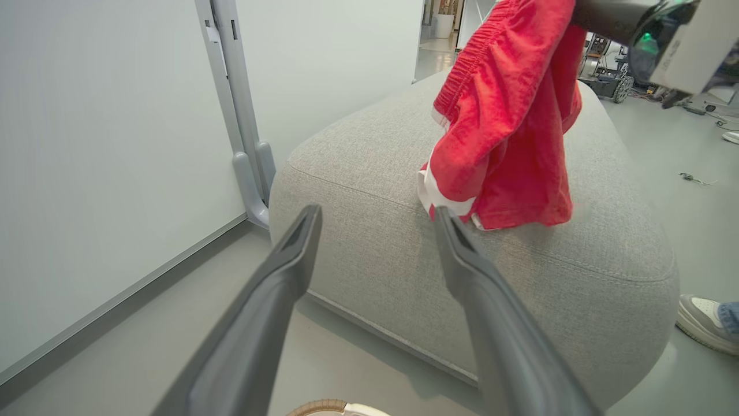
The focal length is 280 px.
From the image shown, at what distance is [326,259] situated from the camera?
15.75 inches

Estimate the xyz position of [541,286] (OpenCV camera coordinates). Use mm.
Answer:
(178, 68, 293)

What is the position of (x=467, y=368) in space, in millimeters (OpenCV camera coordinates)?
(130, 194, 375)

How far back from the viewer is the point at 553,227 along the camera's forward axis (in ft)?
1.00

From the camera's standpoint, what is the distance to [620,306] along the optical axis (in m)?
0.27

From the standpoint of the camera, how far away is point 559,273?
0.948ft

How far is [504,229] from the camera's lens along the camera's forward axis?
310 millimetres

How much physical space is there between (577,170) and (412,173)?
22.2 cm

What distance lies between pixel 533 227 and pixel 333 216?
0.762ft

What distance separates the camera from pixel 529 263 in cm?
29.8

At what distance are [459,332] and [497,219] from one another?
0.15 meters

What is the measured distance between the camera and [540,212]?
28.1 centimetres

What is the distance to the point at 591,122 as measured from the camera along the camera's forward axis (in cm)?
54.8

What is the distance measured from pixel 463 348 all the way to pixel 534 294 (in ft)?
0.38

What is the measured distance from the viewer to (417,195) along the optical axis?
340 mm

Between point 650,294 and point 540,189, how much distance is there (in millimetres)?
149

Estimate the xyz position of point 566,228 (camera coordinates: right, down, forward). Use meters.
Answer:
(0.212, 0.007, 0.303)
